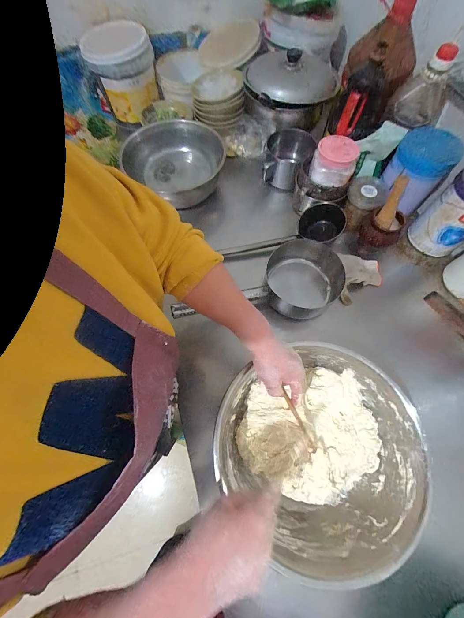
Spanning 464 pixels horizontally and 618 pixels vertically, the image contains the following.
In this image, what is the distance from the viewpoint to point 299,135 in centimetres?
77.1

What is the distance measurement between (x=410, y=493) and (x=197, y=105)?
114.5 centimetres

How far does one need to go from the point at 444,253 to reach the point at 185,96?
967mm

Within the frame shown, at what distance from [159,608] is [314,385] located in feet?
1.23

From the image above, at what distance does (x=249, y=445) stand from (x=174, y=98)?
1.14 metres

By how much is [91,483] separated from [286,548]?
1.125 feet

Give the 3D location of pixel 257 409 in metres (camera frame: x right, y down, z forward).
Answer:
(0.051, 0.200, 0.487)

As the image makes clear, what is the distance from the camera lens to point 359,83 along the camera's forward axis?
2.174ft

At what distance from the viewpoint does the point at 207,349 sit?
0.62 meters

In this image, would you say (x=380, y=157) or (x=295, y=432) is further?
(x=380, y=157)

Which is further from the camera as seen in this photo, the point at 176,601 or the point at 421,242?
the point at 421,242

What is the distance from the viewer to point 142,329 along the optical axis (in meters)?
0.28

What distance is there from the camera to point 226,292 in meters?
0.36

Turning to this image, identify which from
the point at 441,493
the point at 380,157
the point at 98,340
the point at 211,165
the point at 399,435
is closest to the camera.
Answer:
the point at 98,340

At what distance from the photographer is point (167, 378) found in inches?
12.67

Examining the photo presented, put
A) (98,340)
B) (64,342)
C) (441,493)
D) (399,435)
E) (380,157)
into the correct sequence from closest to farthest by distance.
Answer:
(64,342) < (98,340) < (399,435) < (441,493) < (380,157)

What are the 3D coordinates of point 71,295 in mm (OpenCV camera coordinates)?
(-132, -11, 201)

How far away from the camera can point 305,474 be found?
0.42 meters

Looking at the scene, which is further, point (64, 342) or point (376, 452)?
point (376, 452)

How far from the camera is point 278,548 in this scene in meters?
0.36

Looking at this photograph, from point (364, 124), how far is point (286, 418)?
0.78m

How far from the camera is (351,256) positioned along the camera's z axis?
65.6 cm

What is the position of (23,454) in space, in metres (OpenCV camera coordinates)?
(-0.146, 0.102, 0.172)
